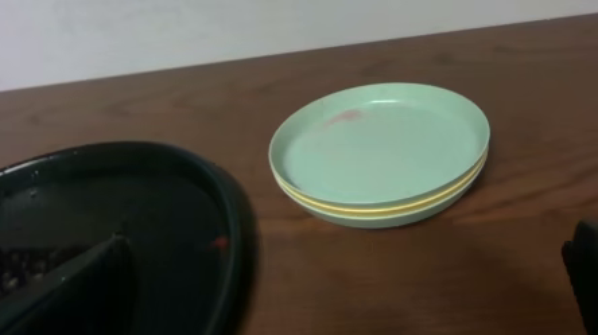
[request] Where is the off-centre pale mint-blue round plate at x=376, y=145 left-right relative to the gripper fingers, and how far? A rough figure will do.
[reply] right 3 cm
[request] The off-centre pale mint-blue round plate at x=376, y=145 — how far ahead of the fingertips along the approach axis? A rough figure will do.
[reply] around 27 cm
